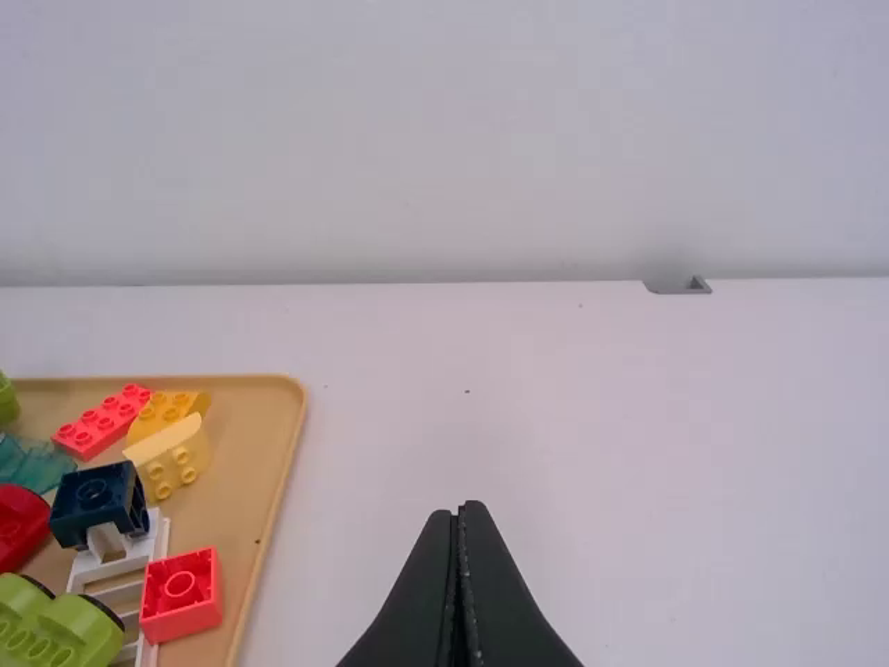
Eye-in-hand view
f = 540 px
nearest to the jaws — the yellow brick @ (185, 406) or the dark blue block @ (102, 505)? -> The dark blue block
Is the separation between the bright red block @ (182, 596) and the tool tip below 40cm? (yes/no) -> Yes
